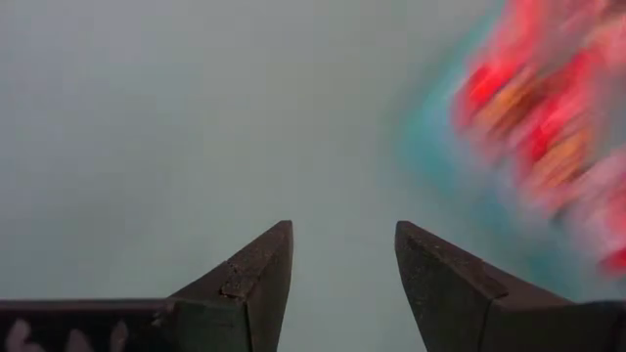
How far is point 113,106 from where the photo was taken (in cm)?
17.8

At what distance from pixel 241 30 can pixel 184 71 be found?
0.051m

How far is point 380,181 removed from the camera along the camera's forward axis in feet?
0.774

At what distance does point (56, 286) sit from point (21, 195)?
48mm

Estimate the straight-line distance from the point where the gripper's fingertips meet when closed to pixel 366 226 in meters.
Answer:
0.118

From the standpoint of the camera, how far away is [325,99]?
23.2 centimetres

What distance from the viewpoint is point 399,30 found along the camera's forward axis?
10.80 inches

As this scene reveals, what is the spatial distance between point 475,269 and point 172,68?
19.7cm

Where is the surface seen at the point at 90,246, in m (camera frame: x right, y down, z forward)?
(-0.116, 0.035, 0.161)

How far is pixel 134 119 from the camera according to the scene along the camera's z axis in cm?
18.1

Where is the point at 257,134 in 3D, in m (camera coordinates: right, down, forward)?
(-0.038, -0.029, 0.207)

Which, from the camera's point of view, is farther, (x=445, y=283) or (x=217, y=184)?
(x=217, y=184)

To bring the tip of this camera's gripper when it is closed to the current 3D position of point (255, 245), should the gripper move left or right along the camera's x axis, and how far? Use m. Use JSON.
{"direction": "left", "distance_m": 0.026}

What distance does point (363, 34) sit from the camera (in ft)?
0.846

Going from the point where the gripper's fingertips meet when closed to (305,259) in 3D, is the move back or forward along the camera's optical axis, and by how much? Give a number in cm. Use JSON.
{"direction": "forward", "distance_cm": 9.4}

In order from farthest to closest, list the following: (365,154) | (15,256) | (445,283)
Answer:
(365,154) > (15,256) > (445,283)

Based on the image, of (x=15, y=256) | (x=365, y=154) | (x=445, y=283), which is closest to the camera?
(x=445, y=283)

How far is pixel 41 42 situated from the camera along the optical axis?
17.1cm

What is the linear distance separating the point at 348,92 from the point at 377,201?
8.5 cm

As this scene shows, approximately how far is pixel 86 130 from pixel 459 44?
0.311 meters

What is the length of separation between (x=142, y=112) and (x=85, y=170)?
43mm

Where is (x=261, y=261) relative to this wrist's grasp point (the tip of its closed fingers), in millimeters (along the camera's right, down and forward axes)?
(-23, 0, -35)

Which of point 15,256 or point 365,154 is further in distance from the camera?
point 365,154

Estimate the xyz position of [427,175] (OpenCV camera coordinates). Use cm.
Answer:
(9.0, -0.3, 25.4)

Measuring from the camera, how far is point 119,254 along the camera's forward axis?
6.52 inches

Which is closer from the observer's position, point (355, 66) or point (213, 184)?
point (213, 184)

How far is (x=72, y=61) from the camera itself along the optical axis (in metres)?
0.175
